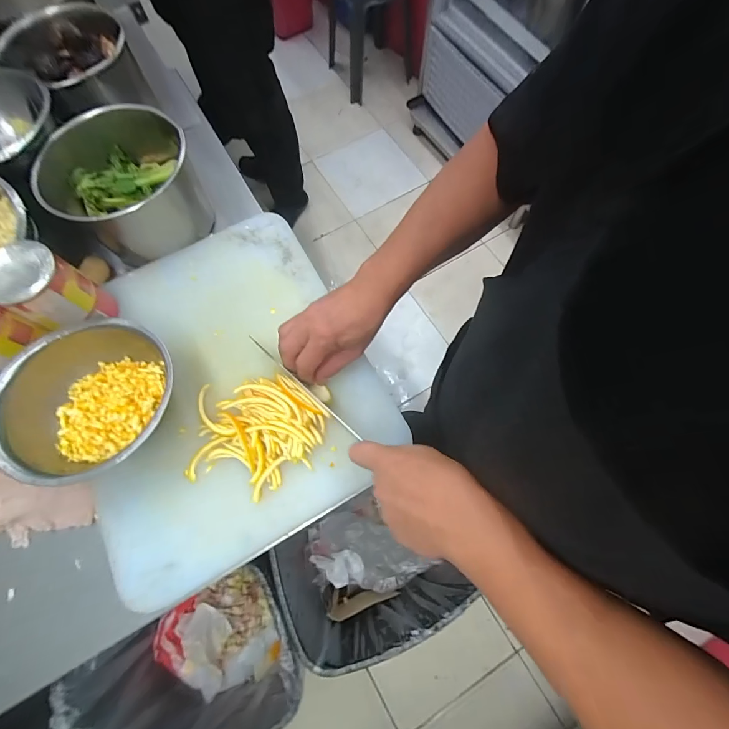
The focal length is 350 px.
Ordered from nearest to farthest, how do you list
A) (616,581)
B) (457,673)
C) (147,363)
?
1. (616,581)
2. (147,363)
3. (457,673)

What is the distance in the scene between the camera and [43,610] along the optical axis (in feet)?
1.207

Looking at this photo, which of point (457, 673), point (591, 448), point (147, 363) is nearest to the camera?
point (591, 448)

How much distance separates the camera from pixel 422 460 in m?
0.289

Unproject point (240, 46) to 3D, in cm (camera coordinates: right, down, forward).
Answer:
(-40.3, -103.1, 112.9)

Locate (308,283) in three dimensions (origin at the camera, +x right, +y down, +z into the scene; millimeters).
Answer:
(-74, -106, 457)

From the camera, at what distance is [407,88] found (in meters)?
1.910

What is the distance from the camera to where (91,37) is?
0.519 metres

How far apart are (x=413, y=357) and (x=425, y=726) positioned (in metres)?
1.107

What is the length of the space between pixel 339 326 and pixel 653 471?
319 millimetres

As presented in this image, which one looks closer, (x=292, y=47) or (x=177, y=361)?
(x=177, y=361)

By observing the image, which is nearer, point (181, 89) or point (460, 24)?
point (181, 89)

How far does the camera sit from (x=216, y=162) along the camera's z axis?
60.0 centimetres

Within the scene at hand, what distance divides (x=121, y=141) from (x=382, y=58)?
6.788 feet

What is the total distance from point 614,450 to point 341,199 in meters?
1.586

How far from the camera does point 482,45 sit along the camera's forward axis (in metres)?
1.385

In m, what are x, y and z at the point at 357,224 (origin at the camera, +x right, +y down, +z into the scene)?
(-0.030, -0.634, 1.578)

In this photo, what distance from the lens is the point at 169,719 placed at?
28.69 inches

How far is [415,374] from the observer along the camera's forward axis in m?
1.335

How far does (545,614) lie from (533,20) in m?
1.681

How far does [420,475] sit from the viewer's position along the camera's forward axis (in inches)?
11.02

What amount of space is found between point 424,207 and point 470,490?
0.269 metres

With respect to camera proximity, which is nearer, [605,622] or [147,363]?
[605,622]
